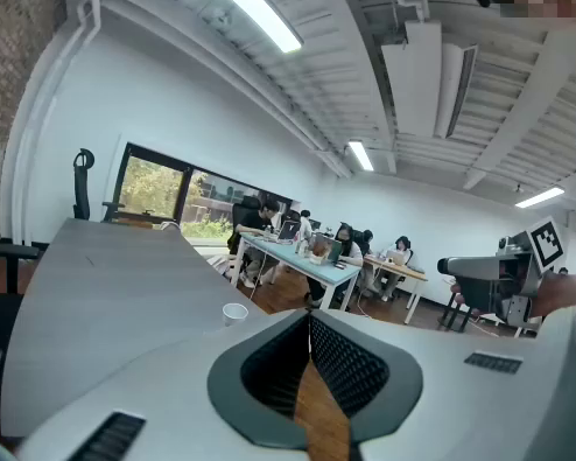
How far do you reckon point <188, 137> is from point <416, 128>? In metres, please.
3.01
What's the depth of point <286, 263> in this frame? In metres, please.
1.56
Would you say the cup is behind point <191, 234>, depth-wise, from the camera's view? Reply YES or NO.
NO
